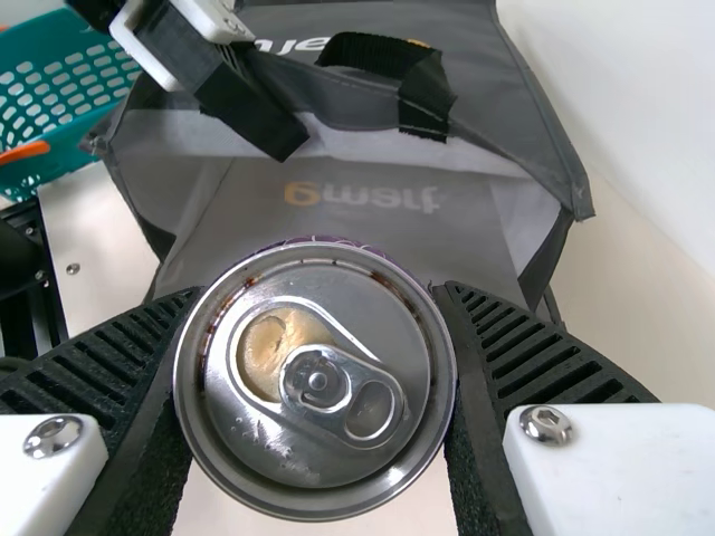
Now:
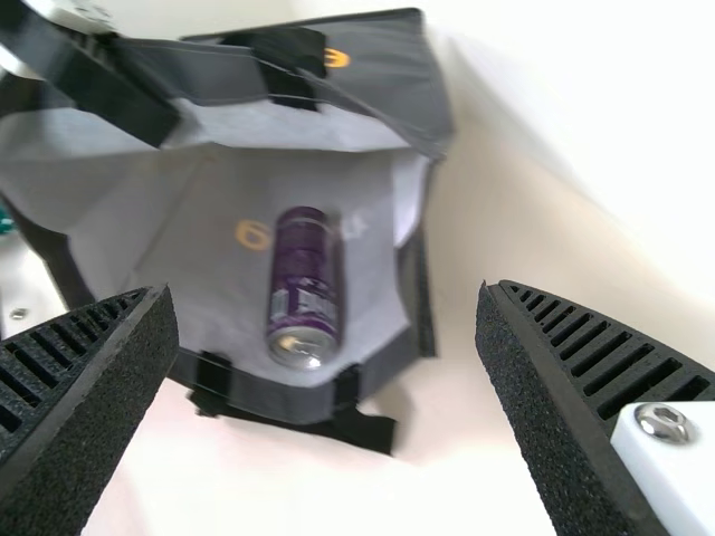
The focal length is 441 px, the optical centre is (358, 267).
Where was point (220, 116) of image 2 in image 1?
[345, 138]
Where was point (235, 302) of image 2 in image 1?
hidden
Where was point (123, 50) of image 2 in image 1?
[258, 62]
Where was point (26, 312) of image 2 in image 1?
[79, 267]
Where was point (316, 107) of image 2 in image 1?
[444, 140]
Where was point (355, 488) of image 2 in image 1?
hidden
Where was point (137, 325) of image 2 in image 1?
on the gripper
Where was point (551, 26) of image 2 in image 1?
[639, 40]
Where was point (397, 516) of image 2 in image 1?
[439, 496]
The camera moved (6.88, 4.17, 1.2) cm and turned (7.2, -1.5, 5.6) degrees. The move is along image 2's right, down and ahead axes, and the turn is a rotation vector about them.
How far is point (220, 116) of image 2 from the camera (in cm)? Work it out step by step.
Match in image 1: (345, 138)
Lens distortion: small
Without the rotation = (345, 138) rotated by (-7.2, 1.5, -5.6) degrees = (347, 198)
Disparity in x = 347 - 220 = 127 px
Pixels from centre = 347 - 358 = -11 px
Depth = (focal length * move right - pixels from centre * move ahead) / disparity = (441 * 6.88 - (-11) * 1.2) / 127 = (3034.08 - (-13.2)) / 127 = 3047.28 / 127 = 24.0 cm
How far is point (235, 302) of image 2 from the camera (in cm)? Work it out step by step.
Match in image 1: hidden, so can't triangulate
Depth ≈ 37.8 cm
